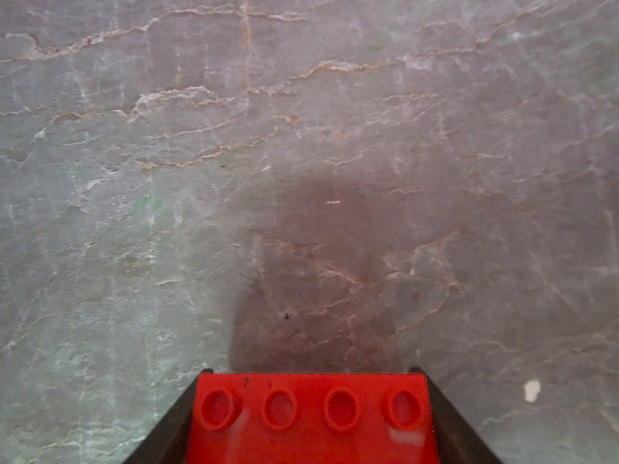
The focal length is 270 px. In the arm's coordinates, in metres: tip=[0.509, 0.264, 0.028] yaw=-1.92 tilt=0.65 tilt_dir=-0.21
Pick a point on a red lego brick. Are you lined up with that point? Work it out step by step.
Red lego brick: pixel (277, 426)
Where the gripper would land if it went straight down: (314, 387)
Error right in the image ≈ -0.007 m
Error up in the image ≈ 0.001 m
Image right, in the arm's axes = (cos(yaw), sin(yaw)) = (cos(-1.92), sin(-1.92)) = (-0.342, -0.940)
Image up, in the arm's axes = (-sin(yaw), cos(yaw)) = (0.940, -0.342)
Move = error right × image right + error up × image up = -0.007 × (-0.342, -0.940) + 0.001 × (0.940, -0.342) = (0.003, 0.006) m
New position = tip + move = (0.509, 0.264) + (0.003, 0.006) = (0.512, 0.270) m
Distance to move = √(0.003² + 0.006²) = 0.007 m
Lined up (within 0.02 m)? 0.007 < 0.02, so yes
